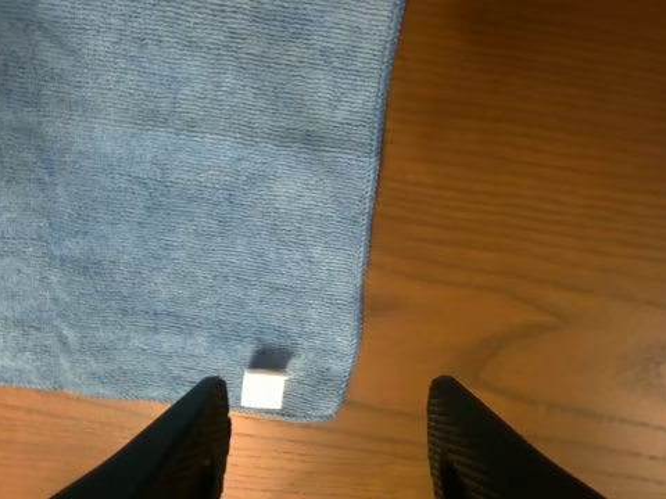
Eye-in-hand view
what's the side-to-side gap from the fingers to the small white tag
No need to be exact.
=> Left by 3 centimeters
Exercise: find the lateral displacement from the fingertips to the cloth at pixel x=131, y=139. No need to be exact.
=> Left by 8 centimeters
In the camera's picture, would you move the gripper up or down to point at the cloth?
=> Up
